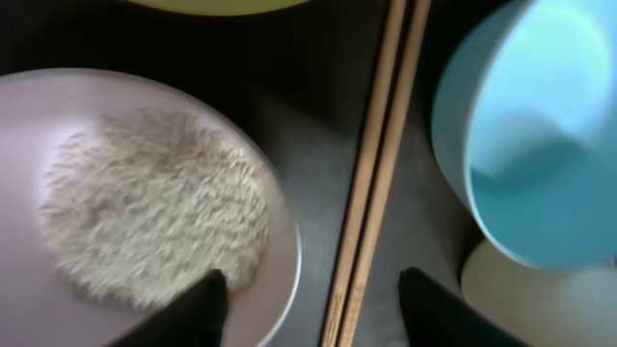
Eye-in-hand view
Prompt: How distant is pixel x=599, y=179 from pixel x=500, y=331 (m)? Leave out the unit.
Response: 0.135

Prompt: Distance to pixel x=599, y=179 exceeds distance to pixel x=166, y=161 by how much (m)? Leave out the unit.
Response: 0.024

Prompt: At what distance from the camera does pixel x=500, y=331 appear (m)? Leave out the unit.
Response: 0.058

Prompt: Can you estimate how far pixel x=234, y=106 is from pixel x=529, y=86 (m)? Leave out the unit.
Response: 0.139

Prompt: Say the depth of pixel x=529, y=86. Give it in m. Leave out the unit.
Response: 0.148

